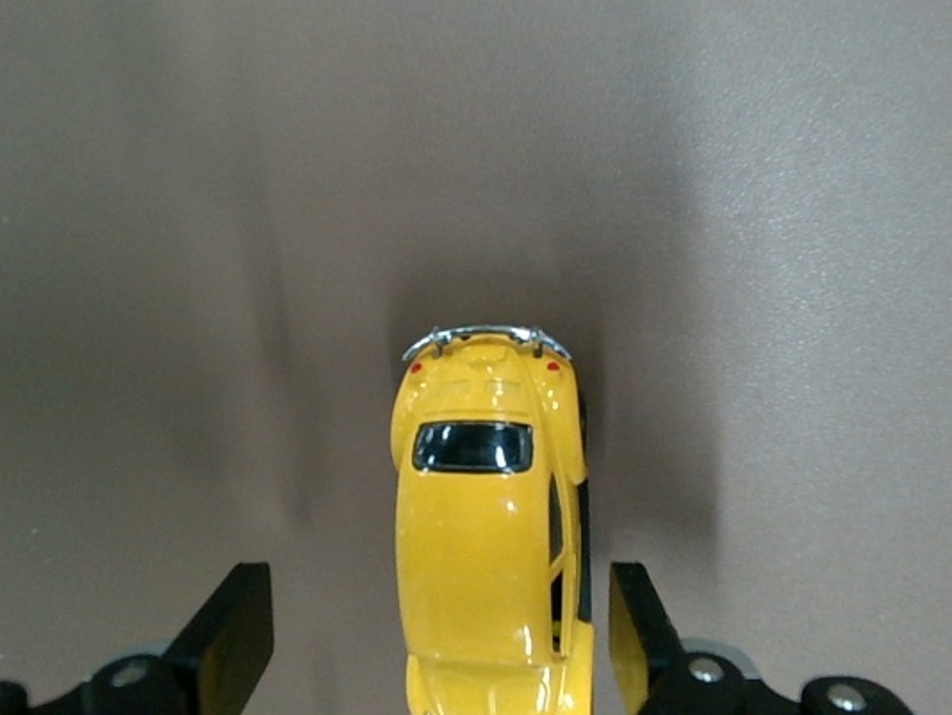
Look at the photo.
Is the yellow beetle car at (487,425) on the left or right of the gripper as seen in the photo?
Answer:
Should be right.
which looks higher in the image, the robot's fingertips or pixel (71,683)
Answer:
In the image, the robot's fingertips appear higher than pixel (71,683).
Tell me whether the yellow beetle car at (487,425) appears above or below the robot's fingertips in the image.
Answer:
In the image, the yellow beetle car at (487,425) is above the robot's fingertips.
